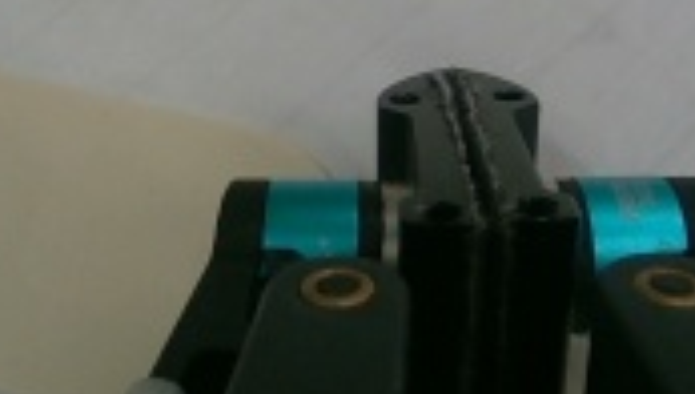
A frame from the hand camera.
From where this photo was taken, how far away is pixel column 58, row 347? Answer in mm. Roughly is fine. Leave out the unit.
112
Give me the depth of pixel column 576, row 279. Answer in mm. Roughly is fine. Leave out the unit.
78
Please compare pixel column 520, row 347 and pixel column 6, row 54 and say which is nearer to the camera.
pixel column 520, row 347
